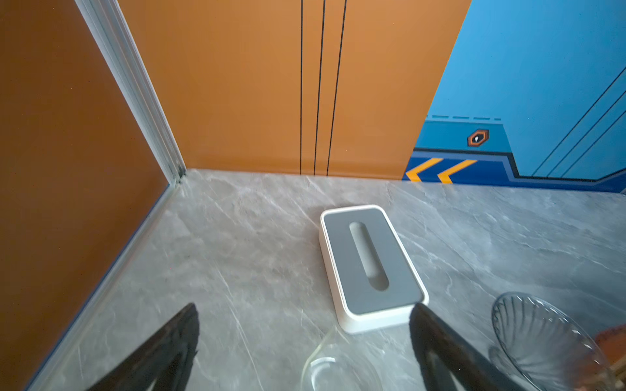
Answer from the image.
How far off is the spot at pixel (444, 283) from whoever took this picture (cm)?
38.2 cm
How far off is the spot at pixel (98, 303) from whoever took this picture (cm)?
35.7 cm
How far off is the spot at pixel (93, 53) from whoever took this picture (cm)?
38.4 cm
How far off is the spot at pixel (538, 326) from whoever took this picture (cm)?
28.6 cm
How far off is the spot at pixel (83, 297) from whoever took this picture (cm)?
37.7 cm
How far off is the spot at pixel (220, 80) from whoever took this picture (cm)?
46.1 cm
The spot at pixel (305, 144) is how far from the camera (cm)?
54.6 cm
